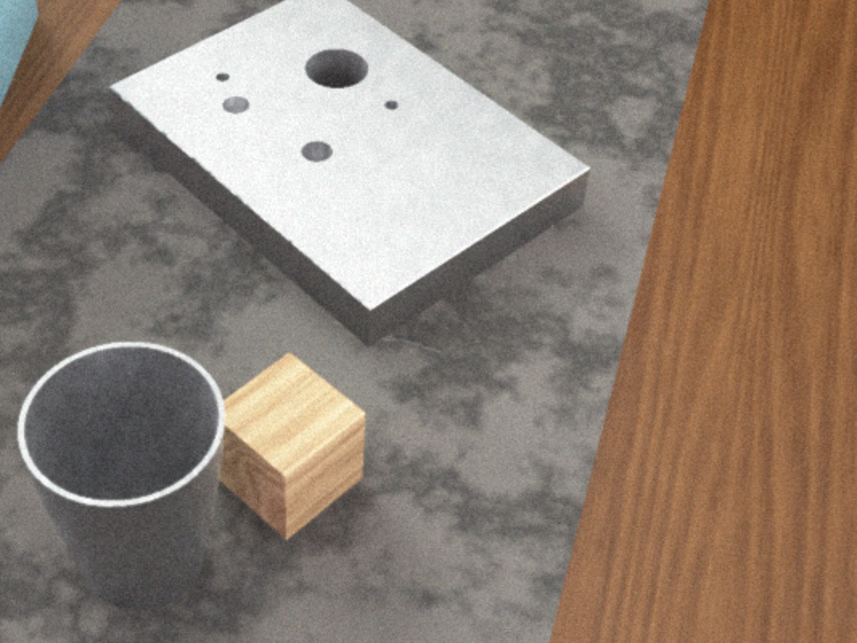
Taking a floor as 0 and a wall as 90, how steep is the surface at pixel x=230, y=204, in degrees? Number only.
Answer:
90
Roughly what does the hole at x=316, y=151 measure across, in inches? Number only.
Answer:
0.4
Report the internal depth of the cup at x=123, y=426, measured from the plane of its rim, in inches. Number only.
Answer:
2.1
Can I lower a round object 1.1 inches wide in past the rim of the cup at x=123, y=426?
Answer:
yes
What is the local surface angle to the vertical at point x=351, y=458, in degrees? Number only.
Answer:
0
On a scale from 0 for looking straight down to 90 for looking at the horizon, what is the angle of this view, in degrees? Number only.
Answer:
42
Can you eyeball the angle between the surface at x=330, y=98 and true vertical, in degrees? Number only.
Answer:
90
